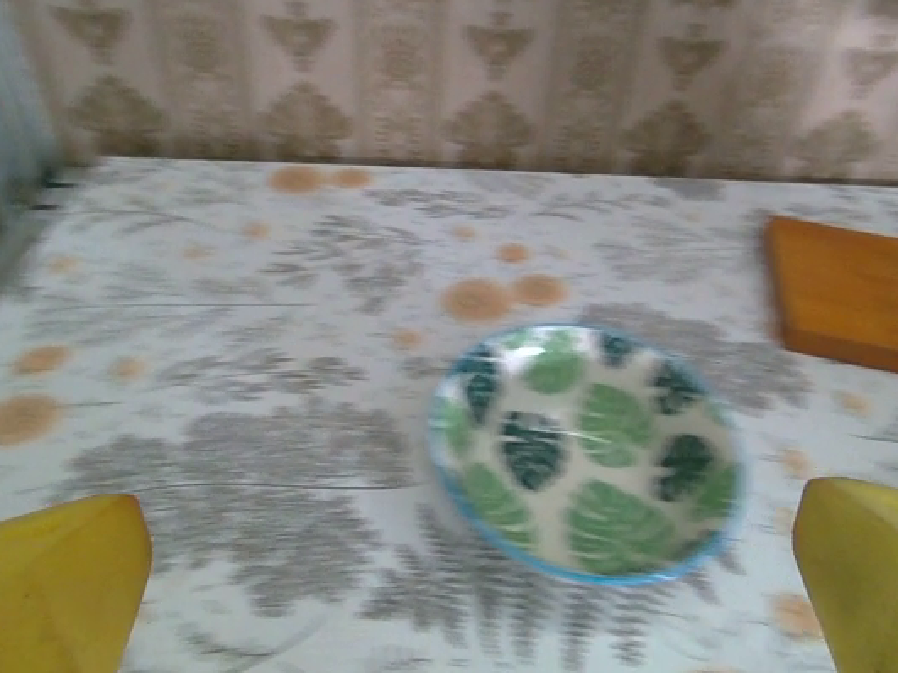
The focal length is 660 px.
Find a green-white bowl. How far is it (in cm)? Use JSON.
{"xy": [589, 447], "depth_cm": 30.7}
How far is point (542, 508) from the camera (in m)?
0.284
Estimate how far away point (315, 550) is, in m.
0.272
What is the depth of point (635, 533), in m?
0.273
